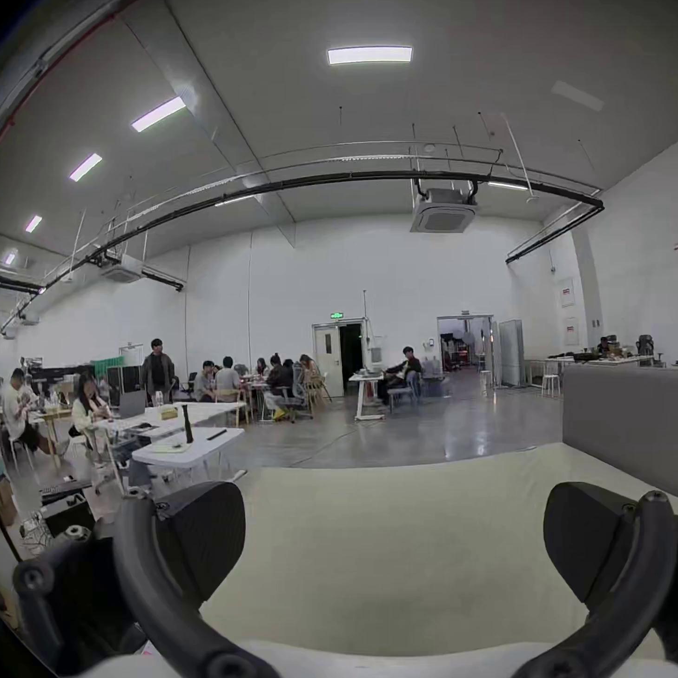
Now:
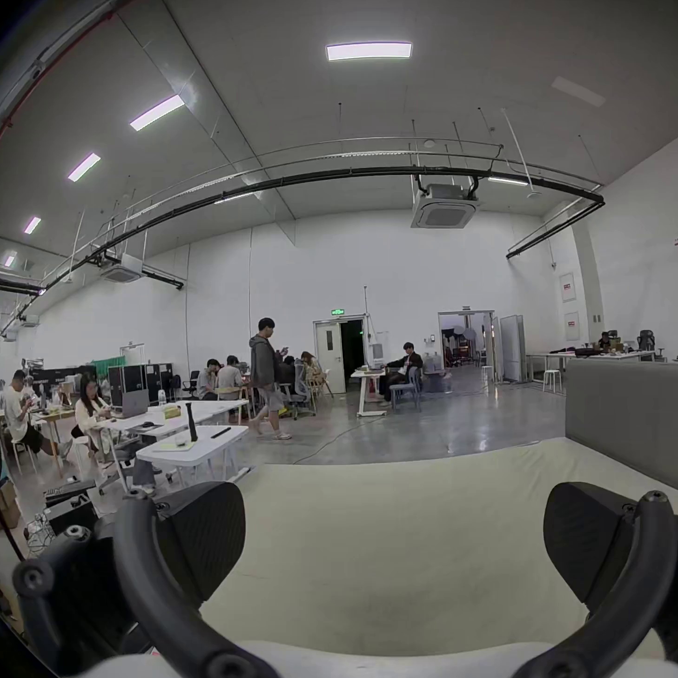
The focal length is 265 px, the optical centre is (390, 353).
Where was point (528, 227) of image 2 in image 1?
[528, 232]
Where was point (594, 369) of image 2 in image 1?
[593, 374]
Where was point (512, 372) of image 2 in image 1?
[511, 376]
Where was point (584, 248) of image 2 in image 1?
[584, 253]
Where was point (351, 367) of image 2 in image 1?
[349, 371]
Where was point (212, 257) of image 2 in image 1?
[212, 259]
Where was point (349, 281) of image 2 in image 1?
[348, 285]
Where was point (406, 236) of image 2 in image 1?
[405, 240]
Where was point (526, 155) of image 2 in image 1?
[526, 159]
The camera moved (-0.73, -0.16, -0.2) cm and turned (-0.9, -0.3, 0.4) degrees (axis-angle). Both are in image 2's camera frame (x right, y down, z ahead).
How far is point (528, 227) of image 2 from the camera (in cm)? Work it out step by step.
Match in image 1: (528, 232)
Lens distortion: too large to triangulate
Depth by eye ≈ 747.0 cm
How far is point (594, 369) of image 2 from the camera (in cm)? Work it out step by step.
Match in image 1: (593, 374)
Lens distortion: too large to triangulate
Depth by eye ≈ 118.0 cm
